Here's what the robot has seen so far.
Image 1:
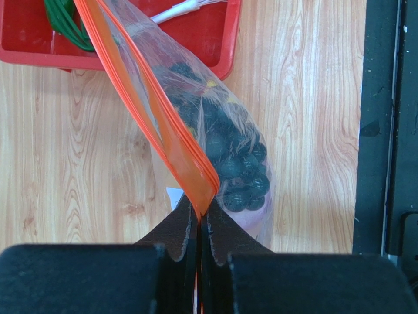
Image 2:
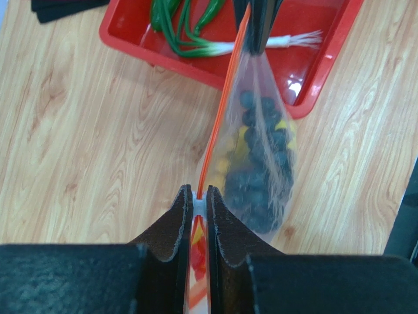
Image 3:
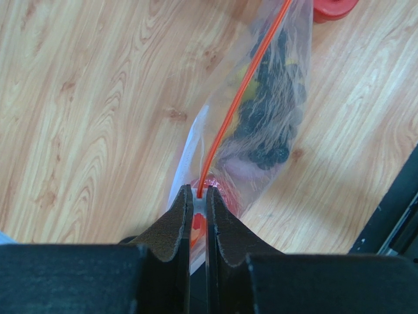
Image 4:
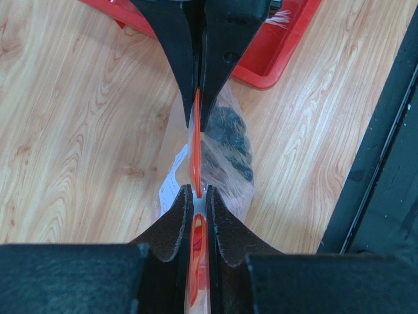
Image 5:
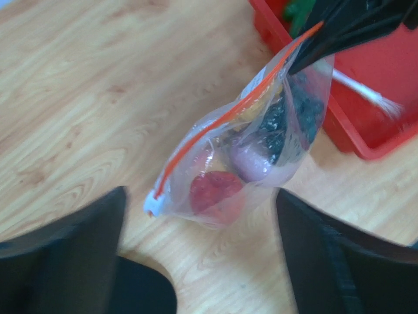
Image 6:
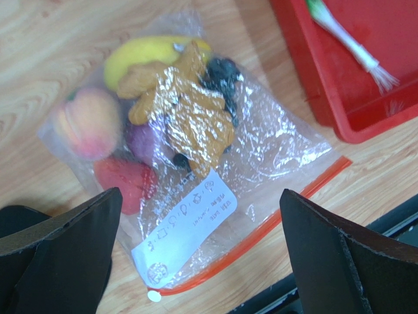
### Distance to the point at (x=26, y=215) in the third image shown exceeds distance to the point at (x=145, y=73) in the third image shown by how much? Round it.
3 inches

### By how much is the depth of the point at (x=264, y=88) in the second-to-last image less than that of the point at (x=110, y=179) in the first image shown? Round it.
7 inches

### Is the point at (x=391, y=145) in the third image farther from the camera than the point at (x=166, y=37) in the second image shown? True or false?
False

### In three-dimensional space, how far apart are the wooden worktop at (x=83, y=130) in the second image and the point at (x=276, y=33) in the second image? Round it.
13 inches

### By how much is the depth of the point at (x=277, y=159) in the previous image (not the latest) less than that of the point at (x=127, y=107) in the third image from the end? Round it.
7 inches

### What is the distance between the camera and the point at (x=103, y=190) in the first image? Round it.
16 inches

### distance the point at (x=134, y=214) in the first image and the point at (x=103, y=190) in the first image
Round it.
2 inches

